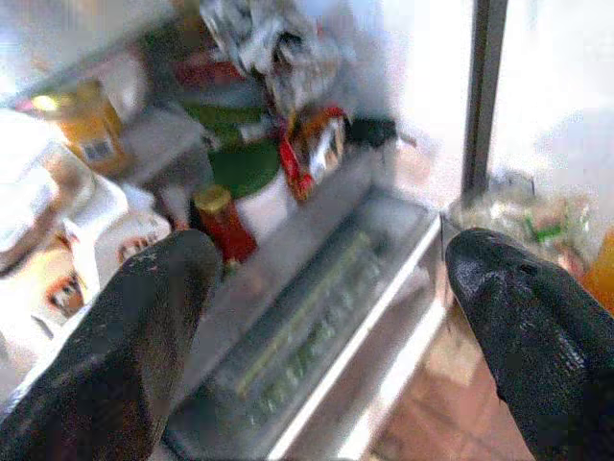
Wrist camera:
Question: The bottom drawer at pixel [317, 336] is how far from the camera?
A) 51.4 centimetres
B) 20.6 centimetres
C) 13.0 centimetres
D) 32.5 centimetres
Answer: A)

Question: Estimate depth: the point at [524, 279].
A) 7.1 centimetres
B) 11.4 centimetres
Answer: A)

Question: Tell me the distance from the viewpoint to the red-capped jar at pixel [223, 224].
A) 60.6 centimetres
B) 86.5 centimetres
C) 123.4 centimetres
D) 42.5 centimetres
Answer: D)

